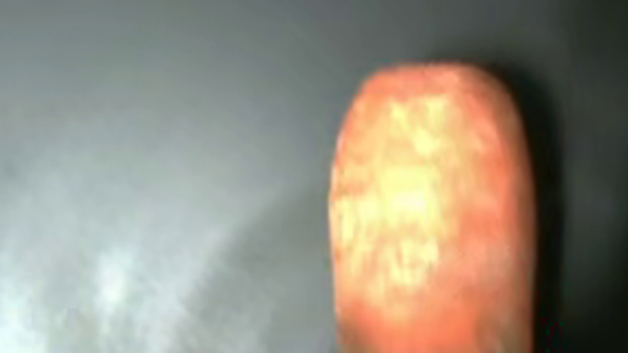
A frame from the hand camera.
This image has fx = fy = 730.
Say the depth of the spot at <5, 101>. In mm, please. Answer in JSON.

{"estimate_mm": 122}

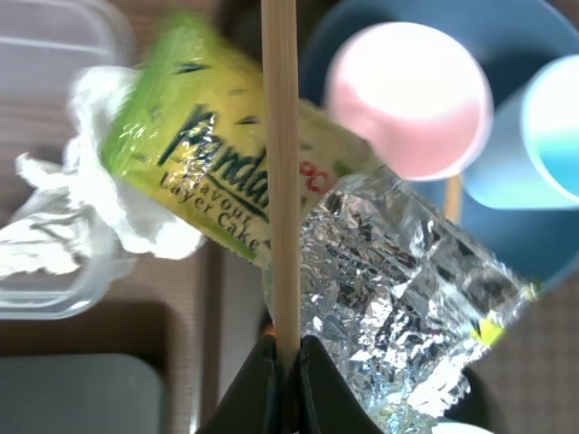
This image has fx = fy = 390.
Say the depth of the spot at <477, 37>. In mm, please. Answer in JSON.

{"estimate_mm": 259}

